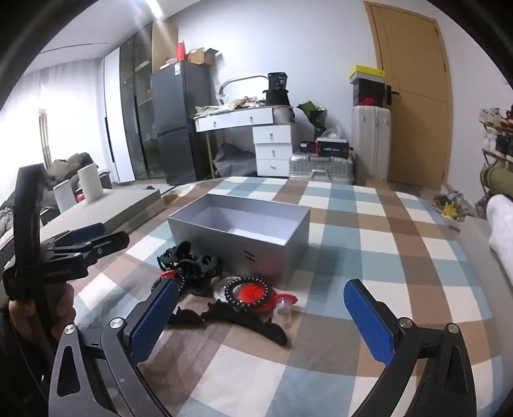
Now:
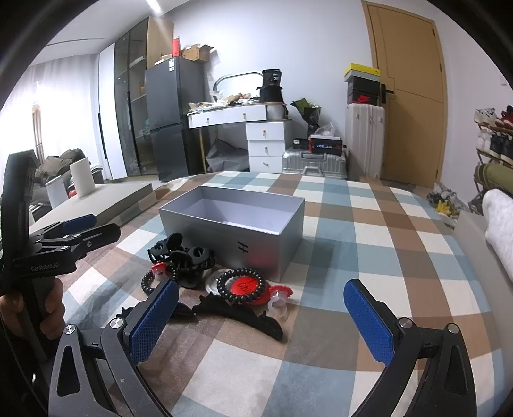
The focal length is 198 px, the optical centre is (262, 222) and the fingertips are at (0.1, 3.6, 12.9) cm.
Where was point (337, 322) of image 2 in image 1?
[340, 328]
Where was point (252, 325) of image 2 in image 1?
[257, 331]
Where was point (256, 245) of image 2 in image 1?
[262, 254]
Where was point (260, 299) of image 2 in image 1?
[266, 306]
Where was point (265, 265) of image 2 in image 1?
[271, 274]
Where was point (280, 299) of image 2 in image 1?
[285, 307]
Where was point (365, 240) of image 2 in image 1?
[369, 247]
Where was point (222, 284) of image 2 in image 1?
[229, 292]
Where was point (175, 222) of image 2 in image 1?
[183, 230]
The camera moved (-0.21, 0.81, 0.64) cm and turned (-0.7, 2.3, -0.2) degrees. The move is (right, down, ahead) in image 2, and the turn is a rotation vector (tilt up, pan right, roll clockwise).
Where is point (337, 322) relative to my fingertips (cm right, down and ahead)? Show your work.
Match in image 1: (340, 328)
Lens distortion: too large to triangulate
Estimated depth ≈ 16.2 cm
Right of the camera ≈ 7.2 cm
Down from the camera ≈ 9.5 cm
Offset = (right, down, depth) - fingertips = (7.2, 9.5, 16.2) - (0.1, 3.6, 12.9) = (7.1, 5.9, 3.3) cm
Between the fingers? no
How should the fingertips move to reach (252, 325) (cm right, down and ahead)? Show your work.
Match in image 1: (257, 331)
Lens distortion: too large to triangulate
Estimated depth ≈ 16.3 cm
Right of the camera ≈ -0.9 cm
Down from the camera ≈ 9.3 cm
Offset = (right, down, depth) - fingertips = (-0.9, 9.3, 16.3) - (0.1, 3.6, 12.9) = (-1.0, 5.7, 3.4) cm
Between the fingers? no
